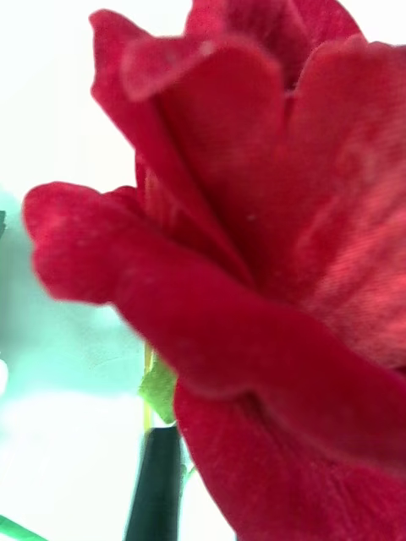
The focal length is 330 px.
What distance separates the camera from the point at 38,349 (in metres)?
0.120

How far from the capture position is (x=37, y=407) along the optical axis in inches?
5.12

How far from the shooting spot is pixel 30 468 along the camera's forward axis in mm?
142

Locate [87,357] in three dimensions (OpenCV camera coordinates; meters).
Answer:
(-0.040, 0.031, 0.120)

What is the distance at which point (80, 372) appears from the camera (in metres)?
0.123

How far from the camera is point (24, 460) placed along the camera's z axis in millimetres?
140

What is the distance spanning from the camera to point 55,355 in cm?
12.0

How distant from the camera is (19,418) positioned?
0.132 meters

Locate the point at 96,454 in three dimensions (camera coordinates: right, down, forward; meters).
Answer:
(-0.042, 0.076, 0.136)

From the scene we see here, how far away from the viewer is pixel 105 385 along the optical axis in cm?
12.4

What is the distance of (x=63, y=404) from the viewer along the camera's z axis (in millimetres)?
128
